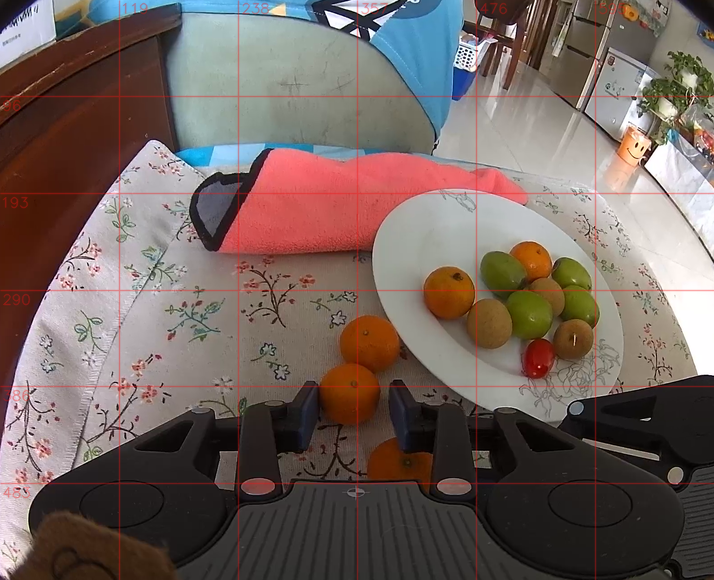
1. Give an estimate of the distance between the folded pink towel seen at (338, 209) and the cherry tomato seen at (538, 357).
16.5 centimeters
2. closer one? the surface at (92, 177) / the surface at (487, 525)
the surface at (487, 525)
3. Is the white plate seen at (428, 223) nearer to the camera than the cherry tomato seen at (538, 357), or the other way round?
the cherry tomato
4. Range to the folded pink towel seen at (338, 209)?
23.4 centimeters
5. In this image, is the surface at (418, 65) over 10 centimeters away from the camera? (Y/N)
Y
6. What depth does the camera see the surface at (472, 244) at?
25.1 centimeters
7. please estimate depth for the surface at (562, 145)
144.9 centimeters
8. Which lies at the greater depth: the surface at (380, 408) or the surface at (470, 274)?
the surface at (470, 274)
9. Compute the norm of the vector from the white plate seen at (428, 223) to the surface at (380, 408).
14.7 centimeters
